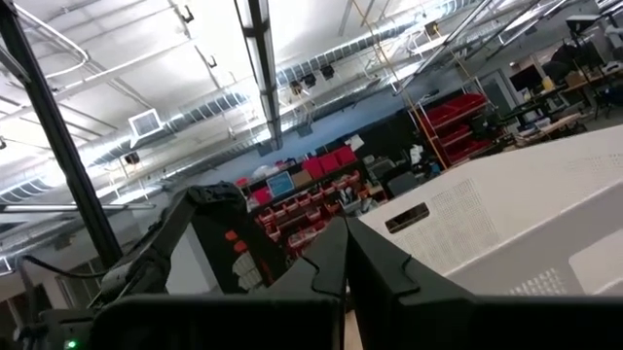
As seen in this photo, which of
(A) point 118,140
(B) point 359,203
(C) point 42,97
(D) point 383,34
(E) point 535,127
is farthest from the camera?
(D) point 383,34

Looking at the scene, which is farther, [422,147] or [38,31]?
[422,147]

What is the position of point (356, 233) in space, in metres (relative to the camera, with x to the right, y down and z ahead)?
(0.012, 0.016, 0.089)

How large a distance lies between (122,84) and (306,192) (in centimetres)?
244.6

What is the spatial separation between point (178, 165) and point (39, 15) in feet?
9.095

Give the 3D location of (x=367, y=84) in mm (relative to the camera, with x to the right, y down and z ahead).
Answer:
(909, -1559, 5252)

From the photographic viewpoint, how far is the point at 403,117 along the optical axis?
17.476 ft

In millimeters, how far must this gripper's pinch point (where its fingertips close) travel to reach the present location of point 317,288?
50

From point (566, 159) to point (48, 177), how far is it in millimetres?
4720

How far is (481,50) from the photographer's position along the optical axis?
5.426m

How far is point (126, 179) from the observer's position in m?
4.622

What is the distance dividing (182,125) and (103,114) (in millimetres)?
881

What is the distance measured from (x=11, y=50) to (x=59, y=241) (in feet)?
17.358

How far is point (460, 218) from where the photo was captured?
540mm

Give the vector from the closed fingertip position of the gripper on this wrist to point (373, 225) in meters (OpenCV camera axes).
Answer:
(0.092, 0.063, 0.427)

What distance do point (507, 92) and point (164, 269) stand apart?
20.111 ft

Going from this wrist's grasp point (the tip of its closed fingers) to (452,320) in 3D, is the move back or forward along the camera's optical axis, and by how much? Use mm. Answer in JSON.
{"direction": "back", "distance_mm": 71}

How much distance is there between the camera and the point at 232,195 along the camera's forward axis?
0.630m

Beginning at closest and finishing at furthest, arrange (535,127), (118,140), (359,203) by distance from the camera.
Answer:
(359,203) < (535,127) < (118,140)

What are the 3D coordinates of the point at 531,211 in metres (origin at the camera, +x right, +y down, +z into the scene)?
(0.315, 0.049, 0.450)

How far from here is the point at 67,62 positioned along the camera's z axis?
2.844 metres

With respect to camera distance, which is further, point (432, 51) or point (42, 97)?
point (432, 51)

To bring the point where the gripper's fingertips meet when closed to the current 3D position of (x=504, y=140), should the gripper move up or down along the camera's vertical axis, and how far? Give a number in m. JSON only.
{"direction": "up", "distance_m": 0.335}

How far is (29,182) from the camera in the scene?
3.561m

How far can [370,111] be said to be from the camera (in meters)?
5.420

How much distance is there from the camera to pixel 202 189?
1.959 feet
